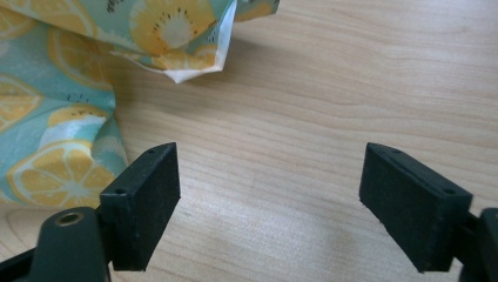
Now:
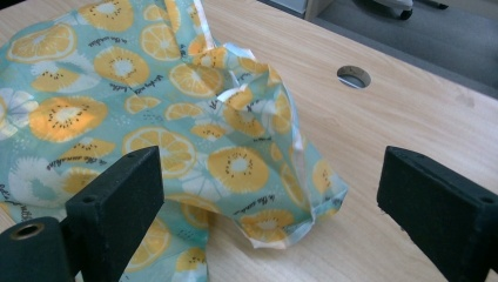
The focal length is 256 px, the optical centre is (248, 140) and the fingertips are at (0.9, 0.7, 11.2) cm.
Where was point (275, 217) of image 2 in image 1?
[181, 8]
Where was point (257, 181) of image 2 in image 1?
out of view
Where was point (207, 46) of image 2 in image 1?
out of view
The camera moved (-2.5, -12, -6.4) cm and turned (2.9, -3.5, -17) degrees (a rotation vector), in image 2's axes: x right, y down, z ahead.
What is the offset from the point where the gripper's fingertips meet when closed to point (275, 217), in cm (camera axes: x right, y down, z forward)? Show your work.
In image 1: (181, 8)
Lens distortion: small
Without the rotation = (181, 8) rotated by (-2.9, 3.5, 17) degrees = (237, 14)
Shift in y = 14 - 217 = -203 px
Pixels from centre = 14 - 140 = -126 px
Depth = (focal length * move down - pixels from centre * move ahead) / shift = (256 * (-12) - (-126) * (-6.4)) / (-203) = (-3072 - 806.4) / (-203) = -3878.4 / (-203) = 19.1 cm
Right of the camera = (x - centre x) * depth / focal length = (275 - 248) * 19.1 / 256 = 2.0 cm
Down from the camera = (y - centre y) * depth / focal length = (217 - 140) * 19.1 / 256 = 5.7 cm
From the fingertips = (right, down, depth) - fingertips = (2.0, 5.7, 19.1) - (0.9, 0.7, 11.2) = (1.1, 5.0, 7.9) cm
Between the fingers? no
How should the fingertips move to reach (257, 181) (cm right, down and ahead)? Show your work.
In image 1: out of view, so can't triangulate
Depth by eye ≈ 19.0 cm
Right of the camera = (x - centre x) * depth / focal length = (257 - 248) * 19.0 / 256 = 0.7 cm
Down from the camera = (y - centre y) * depth / focal length = (181 - 140) * 19.0 / 256 = 3.0 cm
From the fingertips = (right, down, depth) - fingertips = (0.7, 3.0, 19.0) - (0.9, 0.7, 11.2) = (-0.2, 2.3, 7.8) cm
Between the fingers? no
